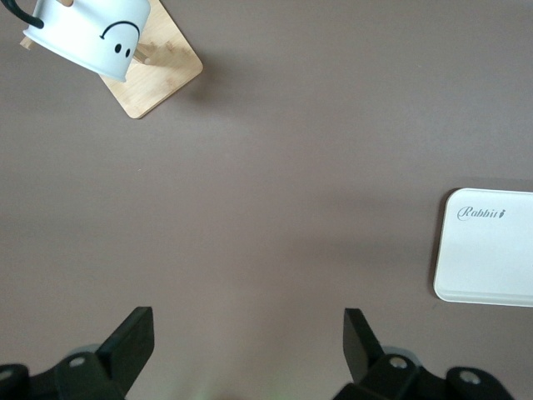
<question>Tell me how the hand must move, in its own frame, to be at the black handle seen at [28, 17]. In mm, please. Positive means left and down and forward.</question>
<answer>(188, -206, 118)</answer>
